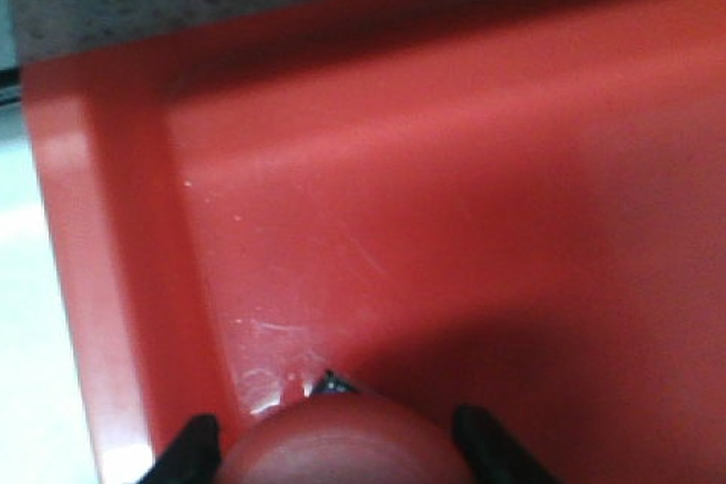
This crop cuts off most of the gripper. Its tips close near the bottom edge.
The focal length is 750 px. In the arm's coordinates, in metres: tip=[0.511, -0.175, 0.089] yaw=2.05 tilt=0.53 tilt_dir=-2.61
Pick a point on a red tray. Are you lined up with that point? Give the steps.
Red tray: at (506, 187)
Where the gripper would land: (352, 471)
Gap right in the picture: about 0.037 m
Gap up in the picture: about 0.061 m
Picture right, in the arm's axes = (cos(yaw), sin(yaw)) = (cos(2.05), sin(2.05)) = (-0.461, 0.887)
Picture up, in the arm's axes = (-sin(yaw), cos(yaw)) = (-0.887, -0.461)
Move = gap right * picture right + gap up * picture up = 0.037 * (-0.461, 0.887) + 0.061 * (-0.887, -0.461) = (-0.071, 0.005) m
New position = tip + move = (0.511, -0.175) + (-0.071, 0.005) = (0.440, -0.170) m
Distance to move = sqrt((-0.071)^2 + 0.005^2) = 0.071 m
Lined up (within 0.02 m)? 0.071 >= 0.02, so no
